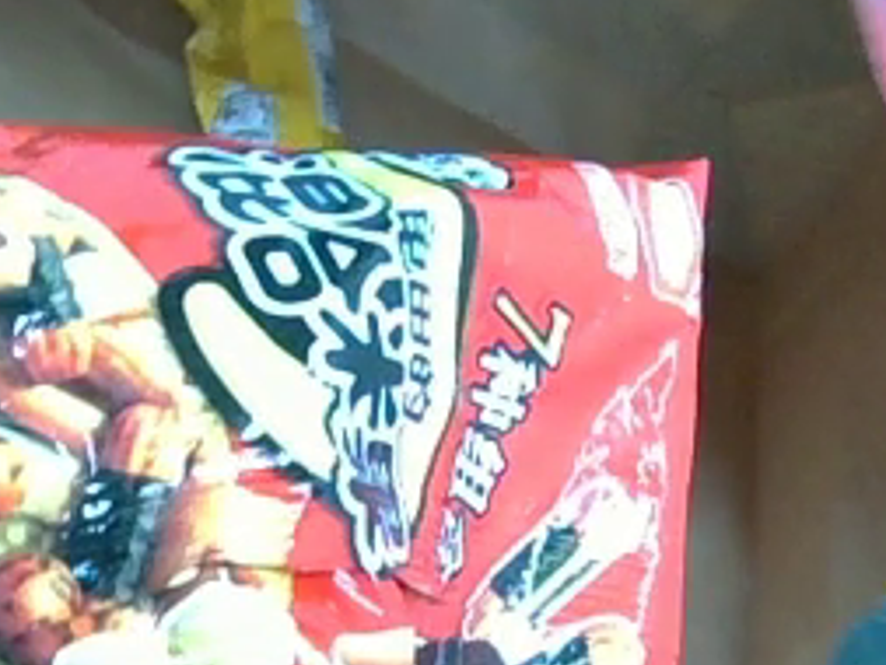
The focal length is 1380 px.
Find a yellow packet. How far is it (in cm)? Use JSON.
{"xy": [260, 50], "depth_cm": 45.2}
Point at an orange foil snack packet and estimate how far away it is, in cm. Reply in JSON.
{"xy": [75, 453], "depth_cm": 11.6}
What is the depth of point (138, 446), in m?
0.117
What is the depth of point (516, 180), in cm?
14.7
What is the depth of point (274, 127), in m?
0.443
